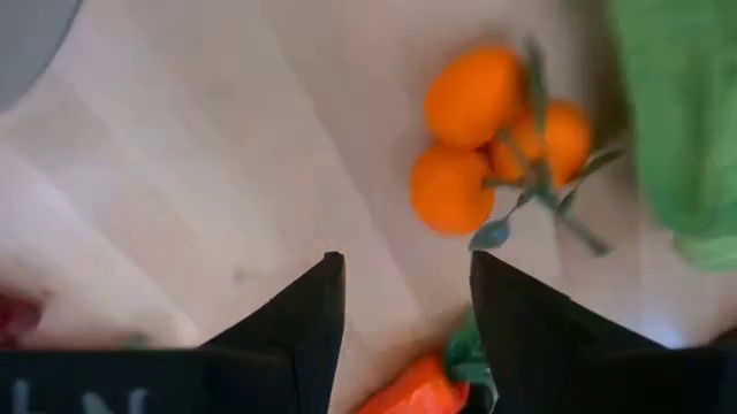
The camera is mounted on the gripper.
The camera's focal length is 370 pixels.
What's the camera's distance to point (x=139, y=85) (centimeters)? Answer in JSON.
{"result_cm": 16.1}
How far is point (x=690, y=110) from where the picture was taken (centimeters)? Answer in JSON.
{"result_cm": 13.1}
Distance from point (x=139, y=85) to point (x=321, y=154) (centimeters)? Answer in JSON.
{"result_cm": 8.4}
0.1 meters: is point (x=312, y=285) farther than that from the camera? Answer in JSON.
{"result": false}
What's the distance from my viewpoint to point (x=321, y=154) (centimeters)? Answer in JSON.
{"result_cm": 18.1}
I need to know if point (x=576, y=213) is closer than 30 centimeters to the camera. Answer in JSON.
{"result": true}
